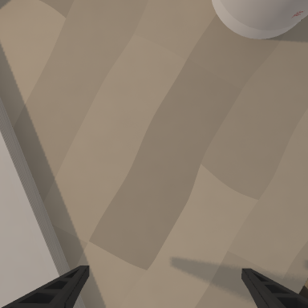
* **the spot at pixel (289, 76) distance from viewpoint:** 17.5 centimetres
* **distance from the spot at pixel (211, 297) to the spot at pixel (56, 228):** 12.6 centimetres
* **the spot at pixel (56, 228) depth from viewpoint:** 19.0 centimetres
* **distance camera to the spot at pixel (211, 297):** 18.9 centimetres
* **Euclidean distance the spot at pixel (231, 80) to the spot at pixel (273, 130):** 4.6 centimetres
